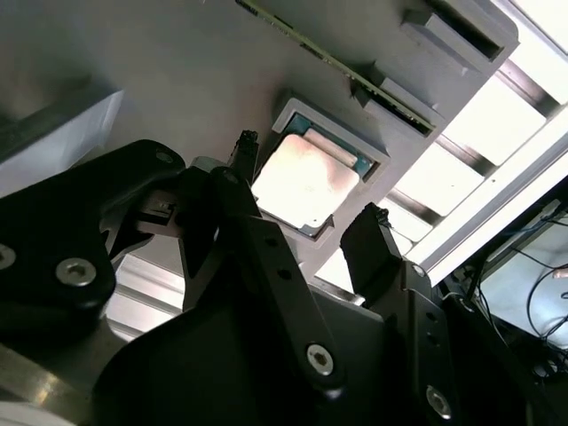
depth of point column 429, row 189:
199 millimetres.
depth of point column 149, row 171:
96 millimetres.
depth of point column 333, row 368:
63 millimetres.
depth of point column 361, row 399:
65 millimetres.
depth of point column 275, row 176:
172 millimetres.
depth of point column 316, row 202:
179 millimetres.
